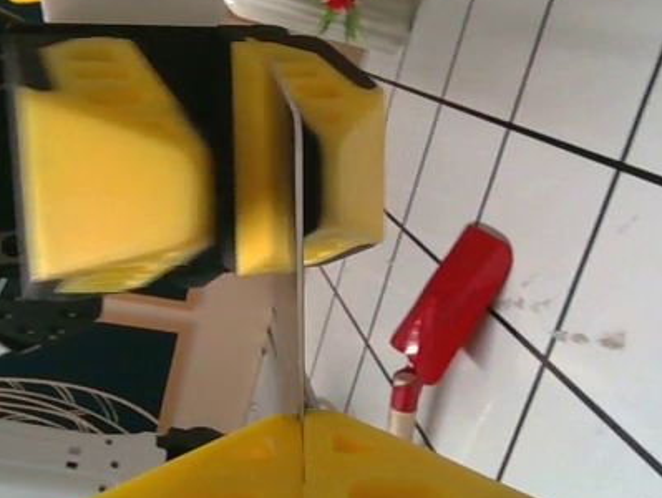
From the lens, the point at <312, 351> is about 67 centimetres away.
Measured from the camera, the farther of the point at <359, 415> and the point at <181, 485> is the point at <359, 415>.
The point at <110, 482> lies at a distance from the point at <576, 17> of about 42 centimetres.
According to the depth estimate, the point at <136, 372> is 82 centimetres from the camera.
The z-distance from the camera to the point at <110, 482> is 46 centimetres.
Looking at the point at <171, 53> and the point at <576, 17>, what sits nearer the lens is the point at <171, 53>.
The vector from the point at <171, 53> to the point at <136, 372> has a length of 72 centimetres.
